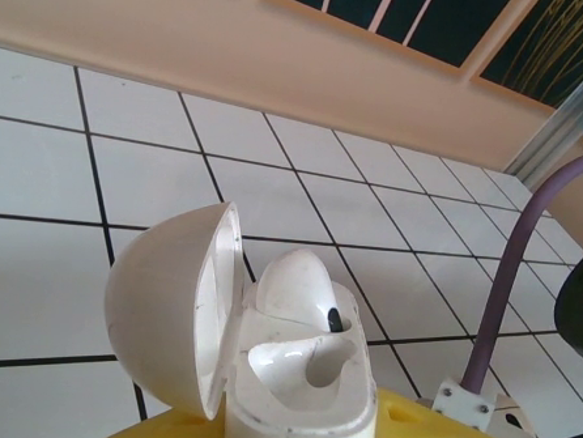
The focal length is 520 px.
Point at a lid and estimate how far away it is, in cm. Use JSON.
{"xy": [174, 285], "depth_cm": 6.5}
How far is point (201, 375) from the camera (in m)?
0.065
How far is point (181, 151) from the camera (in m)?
0.444
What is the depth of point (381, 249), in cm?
48.4
